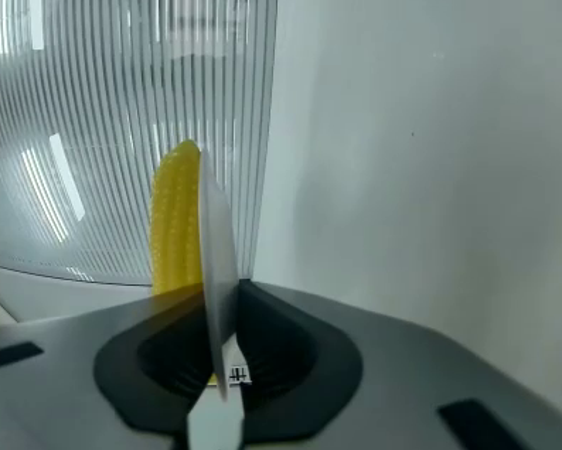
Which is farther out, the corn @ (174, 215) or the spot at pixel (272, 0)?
spot at pixel (272, 0)
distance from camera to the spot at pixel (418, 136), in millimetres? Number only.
122
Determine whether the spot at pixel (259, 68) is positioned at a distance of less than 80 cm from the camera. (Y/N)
Y.
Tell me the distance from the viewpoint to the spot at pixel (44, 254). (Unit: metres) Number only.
0.496
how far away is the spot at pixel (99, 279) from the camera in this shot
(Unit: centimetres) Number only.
62.9
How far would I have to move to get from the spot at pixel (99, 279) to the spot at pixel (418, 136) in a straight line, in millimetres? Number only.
945
